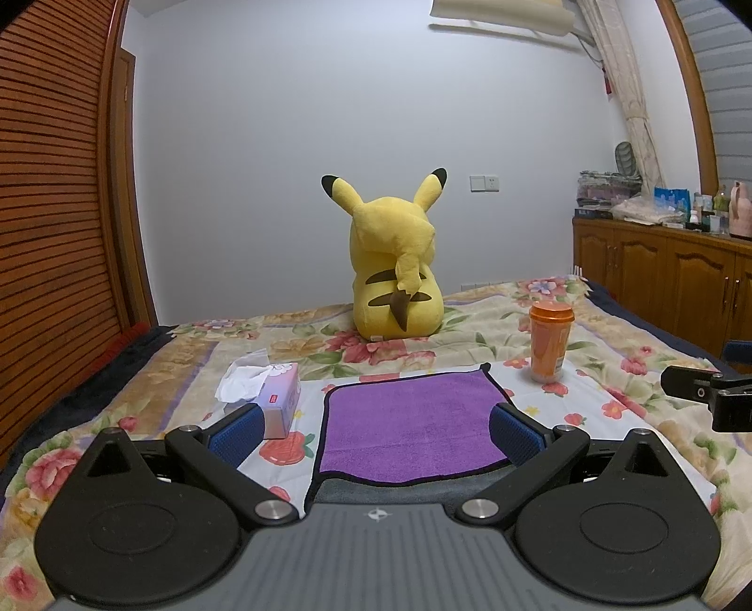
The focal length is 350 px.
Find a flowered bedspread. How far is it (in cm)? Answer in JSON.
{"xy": [487, 325], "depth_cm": 90.4}
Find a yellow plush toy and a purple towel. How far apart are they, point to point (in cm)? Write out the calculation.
Yellow plush toy: pixel (398, 295), depth: about 81.2 cm
Purple towel: pixel (408, 429), depth: about 47.9 cm
Offset in the image plane: about 21.6 cm
Depth offset = 81.2 - 47.9 = 33.3 cm
Total distance = sqrt(offset in the image plane^2 + depth offset^2) = sqrt(21.6^2 + 33.3^2) = 39.7 cm
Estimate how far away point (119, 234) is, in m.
0.77
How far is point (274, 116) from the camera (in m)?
1.55
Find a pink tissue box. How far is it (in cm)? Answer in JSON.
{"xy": [278, 397], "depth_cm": 48.7}
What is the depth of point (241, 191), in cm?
166.5
